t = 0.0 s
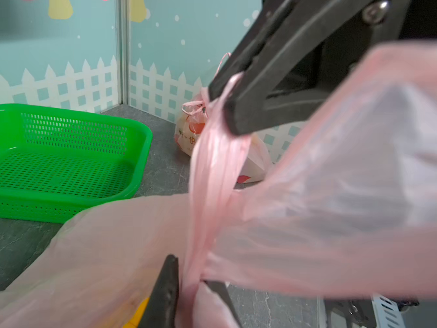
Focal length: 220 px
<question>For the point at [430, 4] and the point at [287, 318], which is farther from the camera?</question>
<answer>the point at [287, 318]</answer>
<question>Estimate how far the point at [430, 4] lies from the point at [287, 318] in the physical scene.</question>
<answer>about 14.6 inches</answer>
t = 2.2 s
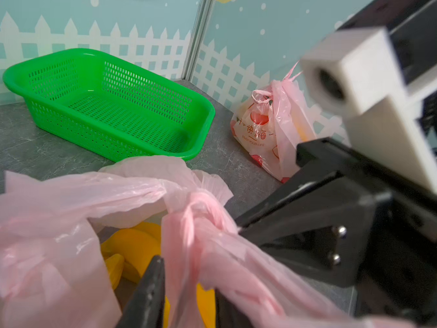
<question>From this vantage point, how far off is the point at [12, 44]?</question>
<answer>about 15.4 inches</answer>
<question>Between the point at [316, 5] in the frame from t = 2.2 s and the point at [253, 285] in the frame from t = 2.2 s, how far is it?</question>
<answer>about 28.8 inches</answer>
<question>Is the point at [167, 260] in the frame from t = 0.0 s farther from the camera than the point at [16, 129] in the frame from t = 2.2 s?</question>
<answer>no</answer>
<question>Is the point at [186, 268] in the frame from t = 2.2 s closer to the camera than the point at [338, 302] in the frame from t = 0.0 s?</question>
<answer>yes</answer>
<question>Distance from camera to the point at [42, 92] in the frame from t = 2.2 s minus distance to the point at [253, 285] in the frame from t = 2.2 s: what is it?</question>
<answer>about 13.2 inches</answer>
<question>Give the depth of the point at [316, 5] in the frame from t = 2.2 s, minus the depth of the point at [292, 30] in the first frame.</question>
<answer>21.0 inches</answer>
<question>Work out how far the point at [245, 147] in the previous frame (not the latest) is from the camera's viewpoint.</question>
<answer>about 3.7 inches</answer>
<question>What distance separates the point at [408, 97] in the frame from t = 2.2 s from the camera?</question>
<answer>about 4.0 inches</answer>
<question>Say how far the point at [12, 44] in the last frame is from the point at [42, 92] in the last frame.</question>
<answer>about 4.4 inches</answer>
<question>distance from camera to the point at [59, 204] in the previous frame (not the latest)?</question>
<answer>about 11.5 inches</answer>
